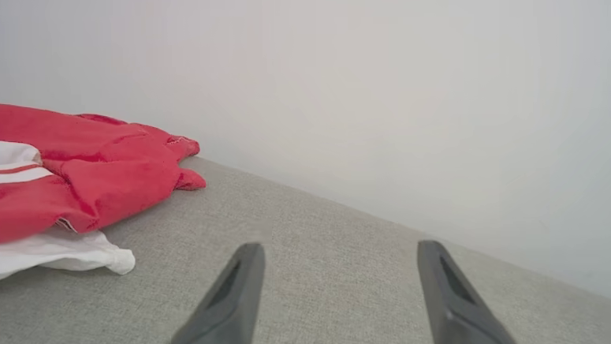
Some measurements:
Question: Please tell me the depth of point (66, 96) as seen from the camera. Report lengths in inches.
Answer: About 24.3 in from the camera.

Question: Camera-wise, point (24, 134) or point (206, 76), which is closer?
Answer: The nearer one is point (24, 134).

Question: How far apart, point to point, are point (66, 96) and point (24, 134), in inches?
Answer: They're about 11.5 in apart.

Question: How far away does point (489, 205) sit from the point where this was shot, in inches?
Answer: Somewhere near 25.3 in.

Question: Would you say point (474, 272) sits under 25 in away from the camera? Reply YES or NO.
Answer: YES

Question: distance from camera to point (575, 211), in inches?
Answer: I'd estimate 25.0 in.

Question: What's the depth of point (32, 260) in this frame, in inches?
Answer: About 9.4 in from the camera.

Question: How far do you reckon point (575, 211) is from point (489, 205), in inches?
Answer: Somewhere around 6.3 in.

